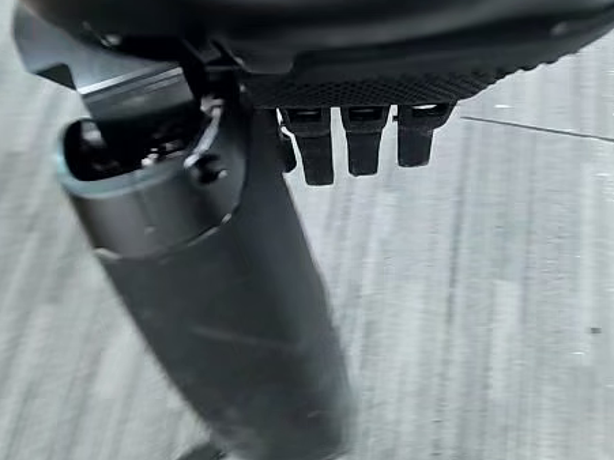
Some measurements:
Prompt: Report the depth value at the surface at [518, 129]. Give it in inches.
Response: 25.3 in

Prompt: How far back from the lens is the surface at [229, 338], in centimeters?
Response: 7.1 cm

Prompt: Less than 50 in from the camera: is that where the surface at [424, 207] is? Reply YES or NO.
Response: YES

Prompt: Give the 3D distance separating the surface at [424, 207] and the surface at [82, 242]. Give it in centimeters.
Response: 51.5 cm

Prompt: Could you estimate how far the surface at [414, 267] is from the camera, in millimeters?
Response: 600 mm

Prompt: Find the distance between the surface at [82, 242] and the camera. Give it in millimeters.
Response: 625 mm

